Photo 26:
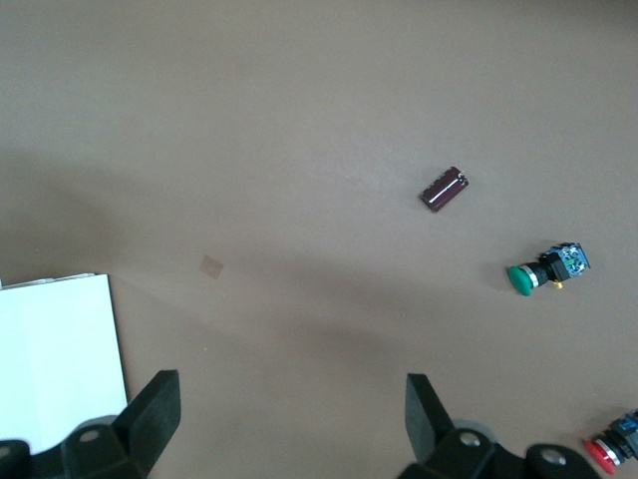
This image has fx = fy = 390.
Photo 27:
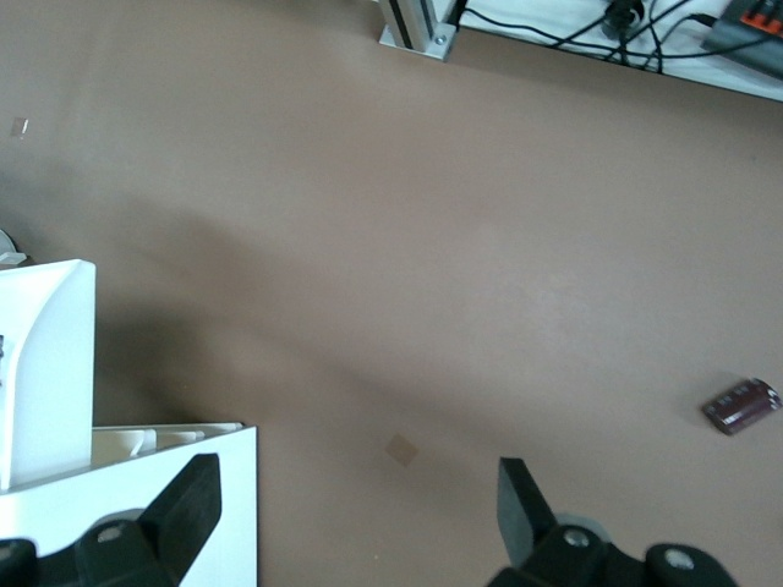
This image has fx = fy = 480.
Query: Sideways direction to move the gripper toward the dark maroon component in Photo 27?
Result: right
